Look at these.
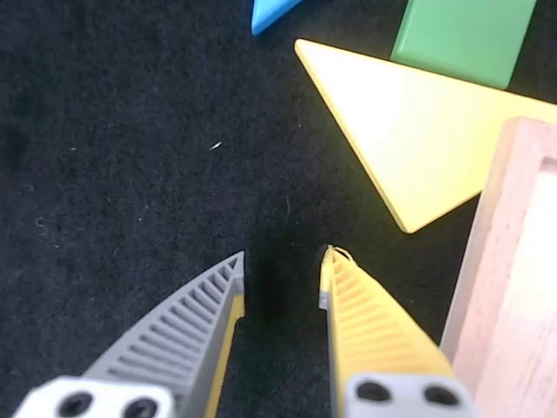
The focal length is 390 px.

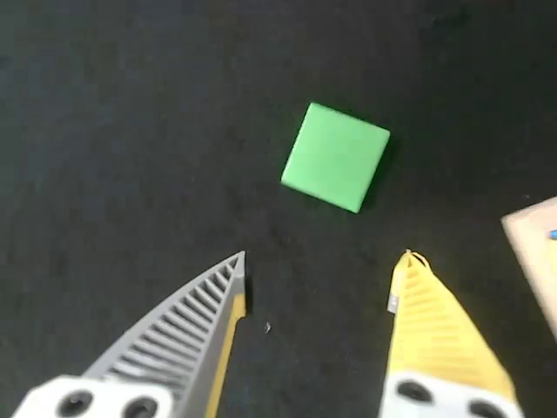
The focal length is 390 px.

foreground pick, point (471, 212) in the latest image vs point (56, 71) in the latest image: Point (471, 212) in the latest image
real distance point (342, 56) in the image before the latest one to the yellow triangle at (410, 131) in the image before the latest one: 30 millimetres
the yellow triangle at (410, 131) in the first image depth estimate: 118 millimetres
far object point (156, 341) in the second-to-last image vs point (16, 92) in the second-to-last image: Point (16, 92) in the second-to-last image
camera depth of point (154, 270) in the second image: 191 millimetres
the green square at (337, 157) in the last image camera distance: 160 millimetres
